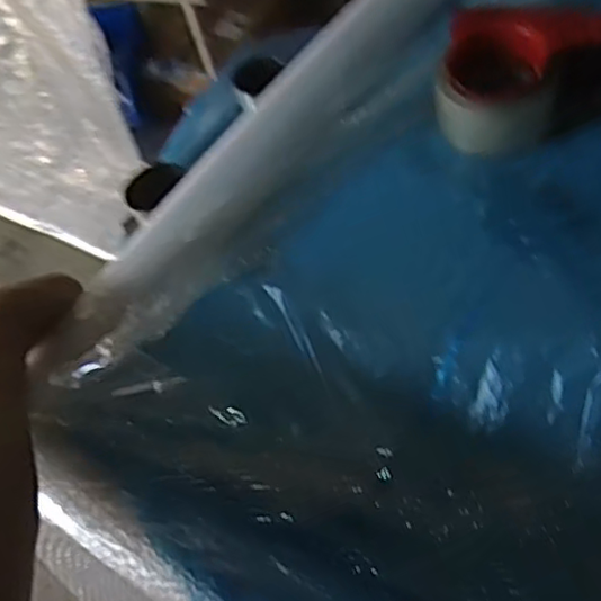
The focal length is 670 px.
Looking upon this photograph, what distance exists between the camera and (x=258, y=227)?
548 millimetres

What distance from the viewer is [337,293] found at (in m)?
0.477

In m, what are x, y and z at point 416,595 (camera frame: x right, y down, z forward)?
(0.066, 0.170, 0.360)

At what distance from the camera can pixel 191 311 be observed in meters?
0.500

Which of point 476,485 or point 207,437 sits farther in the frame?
point 207,437

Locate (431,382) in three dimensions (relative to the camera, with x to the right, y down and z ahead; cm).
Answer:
(8.6, 5.3, 43.0)

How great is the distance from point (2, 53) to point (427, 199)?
1297 mm

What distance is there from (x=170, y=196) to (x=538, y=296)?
325 millimetres

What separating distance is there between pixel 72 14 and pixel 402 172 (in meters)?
0.993

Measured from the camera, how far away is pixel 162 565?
0.405 m

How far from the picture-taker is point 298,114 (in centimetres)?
63.1

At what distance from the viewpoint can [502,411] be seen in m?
0.405

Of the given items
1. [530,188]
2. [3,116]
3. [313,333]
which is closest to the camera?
[313,333]

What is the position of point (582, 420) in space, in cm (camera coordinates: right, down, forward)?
(17.0, 7.1, 37.8)

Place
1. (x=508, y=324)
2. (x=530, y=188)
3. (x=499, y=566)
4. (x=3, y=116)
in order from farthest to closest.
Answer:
(x=3, y=116) → (x=530, y=188) → (x=508, y=324) → (x=499, y=566)

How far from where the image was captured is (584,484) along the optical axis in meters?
0.366

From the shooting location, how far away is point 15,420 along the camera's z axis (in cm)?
43.3

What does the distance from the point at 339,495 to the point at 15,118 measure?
5.009 ft

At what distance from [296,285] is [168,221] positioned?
0.144 meters

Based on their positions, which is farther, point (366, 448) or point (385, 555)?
point (366, 448)

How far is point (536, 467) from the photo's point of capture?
38.2 cm

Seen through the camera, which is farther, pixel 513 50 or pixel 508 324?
pixel 513 50

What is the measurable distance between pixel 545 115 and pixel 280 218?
0.243 metres
